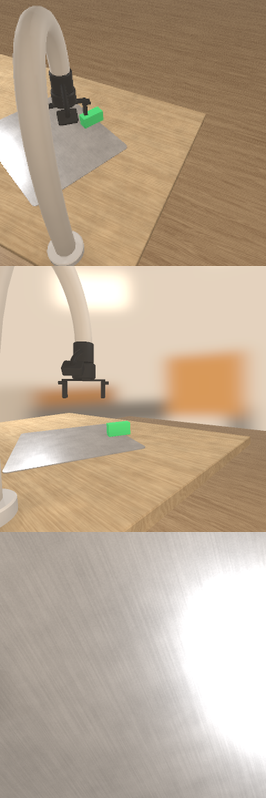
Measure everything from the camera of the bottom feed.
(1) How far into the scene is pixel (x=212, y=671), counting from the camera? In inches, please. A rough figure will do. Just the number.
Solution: 12
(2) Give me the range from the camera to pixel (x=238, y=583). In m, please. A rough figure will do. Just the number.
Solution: 0.26
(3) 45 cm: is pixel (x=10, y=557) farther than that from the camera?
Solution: No.
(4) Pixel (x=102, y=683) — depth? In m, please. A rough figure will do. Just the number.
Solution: 0.30
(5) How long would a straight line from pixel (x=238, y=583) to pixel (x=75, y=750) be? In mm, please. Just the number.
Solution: 158
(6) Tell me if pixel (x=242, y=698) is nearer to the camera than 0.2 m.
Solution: No.
